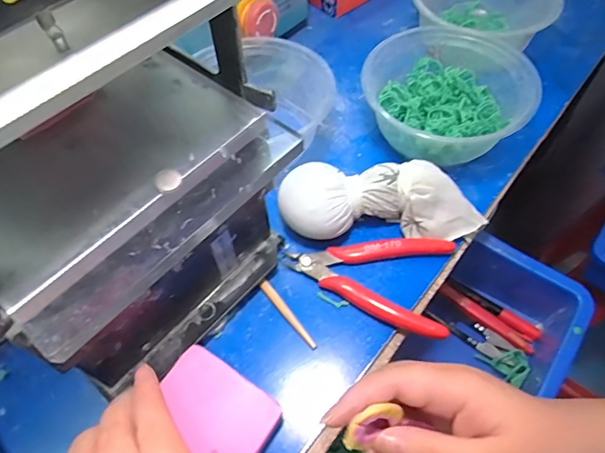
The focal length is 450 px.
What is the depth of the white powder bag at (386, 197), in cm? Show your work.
Edges: (277, 204), (474, 206)
True span ~ 14.9 cm
Span in the image = sqrt((474 - 277)**2 + (206 - 204)**2) = 197 px
Depth = focal length * true span / span in the image = 450 * 14.9 / 197 = 34.0 cm
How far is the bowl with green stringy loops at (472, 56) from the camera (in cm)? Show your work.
Edges: (361, 88), (542, 88)
True span ~ 15.6 cm
Span in the image = 542 - 361 = 181 px
Depth = focal length * true span / span in the image = 450 * 15.6 / 181 = 38.8 cm
